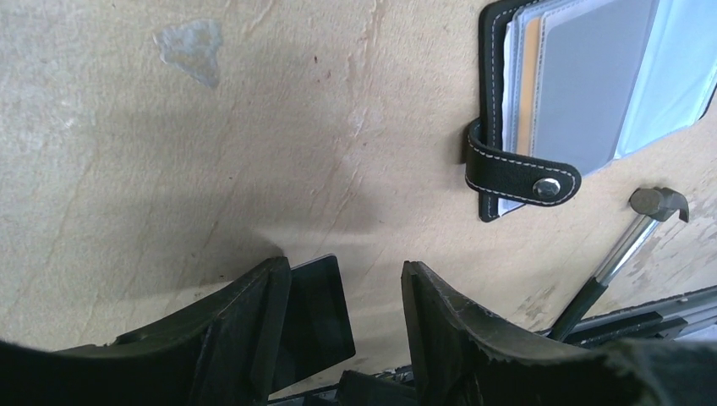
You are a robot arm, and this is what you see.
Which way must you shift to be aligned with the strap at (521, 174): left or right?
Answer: right
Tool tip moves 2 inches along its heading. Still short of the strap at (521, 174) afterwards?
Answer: Nope.
